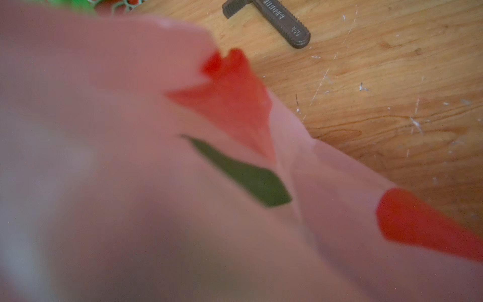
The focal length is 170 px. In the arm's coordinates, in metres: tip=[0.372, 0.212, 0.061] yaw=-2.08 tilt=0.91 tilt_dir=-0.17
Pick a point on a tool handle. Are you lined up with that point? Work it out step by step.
Tool handle: at (277, 23)
Spot straight below the gripper: (255, 234)
Offset right in the picture ~ 0.036 m
Offset up in the picture ~ 0.194 m
Picture right, in the arm's axes = (cos(yaw), sin(yaw)) = (cos(-2.08), sin(-2.08)) = (-0.487, -0.873)
Picture up, in the arm's axes = (-sin(yaw), cos(yaw)) = (0.873, -0.487)
Move = offset right * picture right + offset up * picture up = 0.036 * (-0.487, -0.873) + 0.194 * (0.873, -0.487) = (0.152, -0.126) m
Goal = tip + move = (0.372, 0.212) + (0.152, -0.126) = (0.524, 0.086) m
Length of the move = sqrt(0.152**2 + (-0.126)**2) = 0.197 m
Lined up (within 0.02 m)? 0.197 >= 0.02, so no
